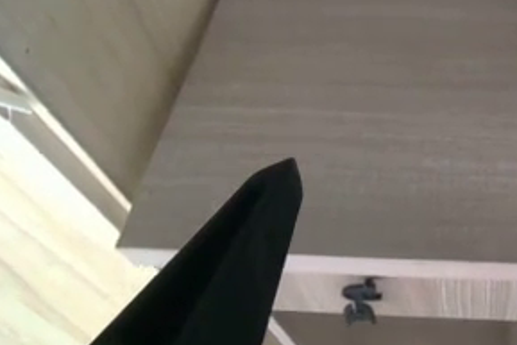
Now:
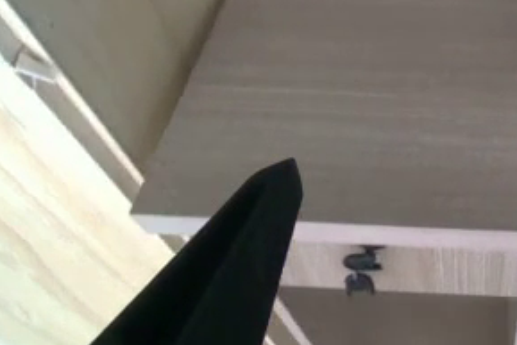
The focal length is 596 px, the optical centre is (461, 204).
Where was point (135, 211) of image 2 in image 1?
[123, 243]
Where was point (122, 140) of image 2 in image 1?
[106, 167]
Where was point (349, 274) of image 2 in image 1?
[348, 304]
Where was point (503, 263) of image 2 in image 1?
[508, 291]
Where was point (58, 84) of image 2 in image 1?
[35, 114]
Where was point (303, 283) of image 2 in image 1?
[301, 308]
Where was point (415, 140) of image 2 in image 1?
[417, 164]
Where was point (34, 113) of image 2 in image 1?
[11, 144]
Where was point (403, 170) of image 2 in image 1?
[404, 197]
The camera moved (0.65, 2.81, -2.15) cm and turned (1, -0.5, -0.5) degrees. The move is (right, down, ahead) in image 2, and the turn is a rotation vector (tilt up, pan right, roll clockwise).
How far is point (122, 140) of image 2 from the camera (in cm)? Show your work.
Match in image 1: (106, 167)
Lens distortion: small
Corrected for the turn = (106, 167) rotated by (-1, 0.5, 0.5) degrees = (114, 175)
Shift in y = 175 - 140 = 35 px
Pixels from centre = 175 - 204 = -29 px
Depth = (focal length * move down - pixels from centre * move ahead) / shift = (596 * 2.81 - (-29) * (-2.15)) / 35 = (1674.76 - 62.35) / 35 = 1612.41 / 35 = 46.1 cm
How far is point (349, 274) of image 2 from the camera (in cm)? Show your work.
Match in image 1: (348, 304)
Lens distortion: small
Corrected for the turn = (348, 304) rotated by (-1, 0.5, 0.5) degrees = (352, 314)
Shift in y = 314 - 274 = 40 px
Pixels from centre = 314 - 204 = 110 px
Depth = (focal length * move down - pixels from centre * move ahead) / shift = (596 * 2.81 - 110 * (-2.15)) / 40 = (1674.76 - (-236.5)) / 40 = 1911.26 / 40 = 47.8 cm
